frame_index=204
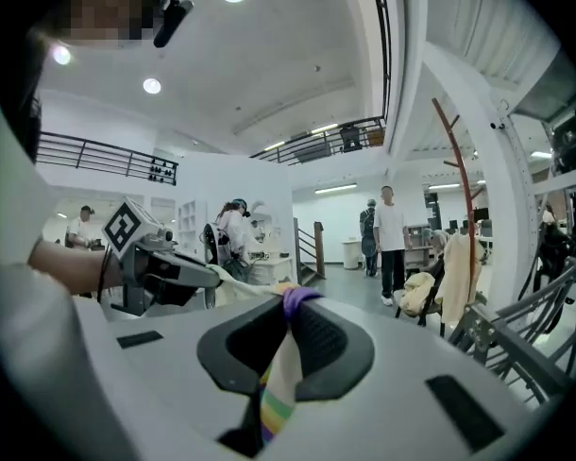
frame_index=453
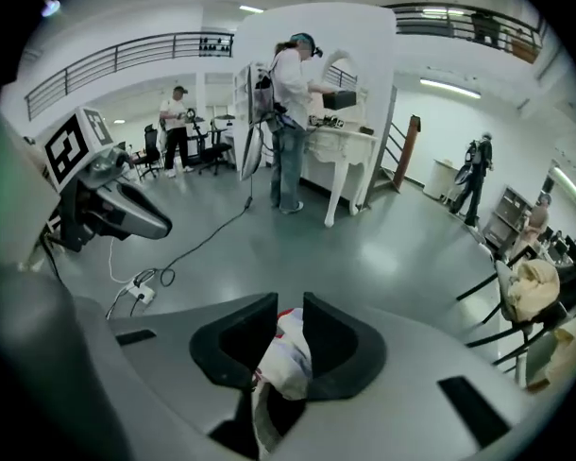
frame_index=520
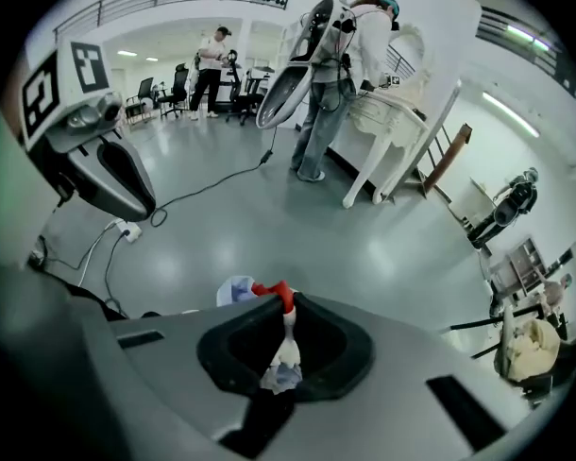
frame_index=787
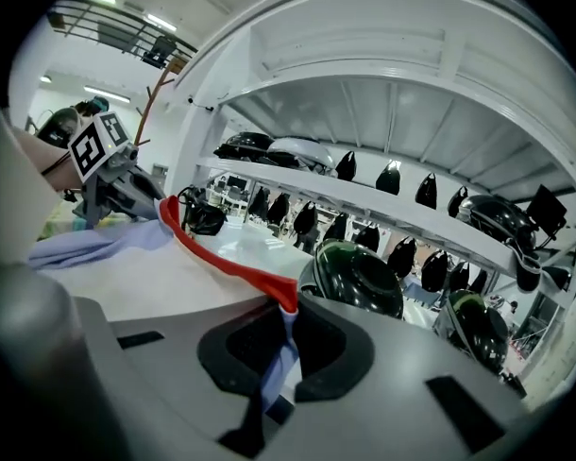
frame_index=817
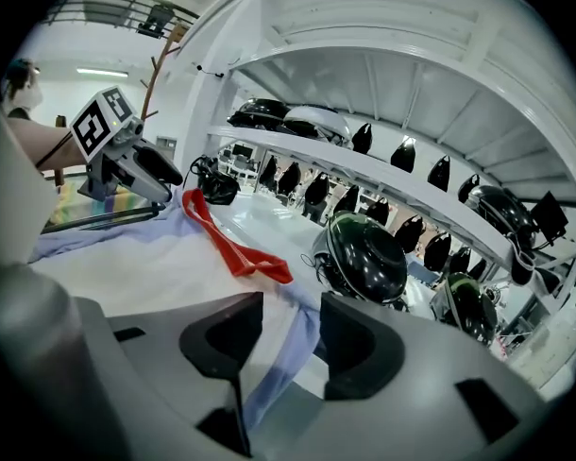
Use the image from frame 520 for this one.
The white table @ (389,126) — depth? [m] 0.55 metres.
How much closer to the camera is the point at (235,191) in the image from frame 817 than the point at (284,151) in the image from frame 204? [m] 2.81 metres.
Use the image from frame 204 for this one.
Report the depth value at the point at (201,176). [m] 2.68 metres.
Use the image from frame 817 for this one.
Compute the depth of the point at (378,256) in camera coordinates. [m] 0.40 metres.
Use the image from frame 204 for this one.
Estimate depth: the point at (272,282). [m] 1.44 metres.
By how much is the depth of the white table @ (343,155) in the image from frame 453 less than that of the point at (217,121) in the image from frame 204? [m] 3.32 metres.
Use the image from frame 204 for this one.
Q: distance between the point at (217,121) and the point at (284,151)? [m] 3.19 metres.
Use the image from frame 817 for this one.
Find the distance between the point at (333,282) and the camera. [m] 0.47 metres.
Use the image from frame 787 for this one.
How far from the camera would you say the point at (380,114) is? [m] 0.45 metres.
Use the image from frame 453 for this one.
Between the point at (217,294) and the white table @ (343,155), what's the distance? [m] 1.13 metres.
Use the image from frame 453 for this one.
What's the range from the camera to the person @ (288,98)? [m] 0.70 metres.
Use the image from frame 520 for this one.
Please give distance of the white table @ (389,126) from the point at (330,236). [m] 0.71 metres.
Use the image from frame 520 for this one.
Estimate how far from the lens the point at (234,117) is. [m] 2.06 metres.
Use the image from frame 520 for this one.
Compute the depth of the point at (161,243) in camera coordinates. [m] 0.59 metres.
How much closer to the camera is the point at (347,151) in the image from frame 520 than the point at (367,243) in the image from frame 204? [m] 1.37 metres.
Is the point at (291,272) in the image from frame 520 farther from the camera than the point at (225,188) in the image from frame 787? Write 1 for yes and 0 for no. 0
